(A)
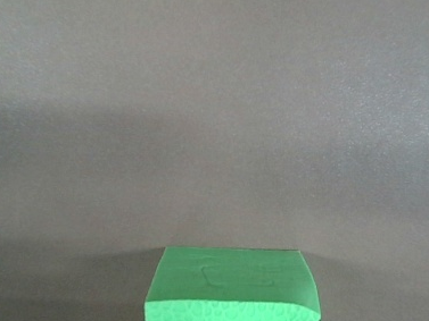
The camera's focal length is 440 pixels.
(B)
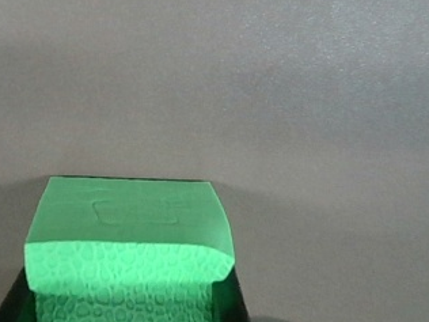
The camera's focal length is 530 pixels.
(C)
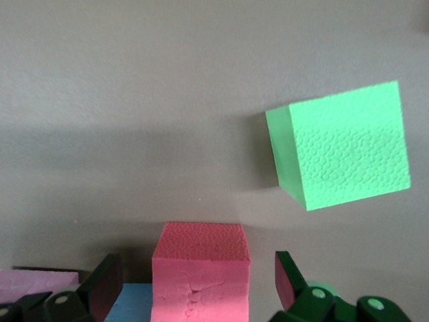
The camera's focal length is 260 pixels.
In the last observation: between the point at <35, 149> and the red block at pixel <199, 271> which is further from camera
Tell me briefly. The more distant is the point at <35, 149>.
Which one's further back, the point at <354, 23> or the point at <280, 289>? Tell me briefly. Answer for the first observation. The point at <354, 23>, it's more distant.
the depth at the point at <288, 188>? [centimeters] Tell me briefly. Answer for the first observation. Close to 19.5 centimetres.
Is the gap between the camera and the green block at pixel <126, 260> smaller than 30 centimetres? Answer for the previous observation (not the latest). yes
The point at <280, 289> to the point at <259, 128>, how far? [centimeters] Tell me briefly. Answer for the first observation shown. About 7.6 centimetres.
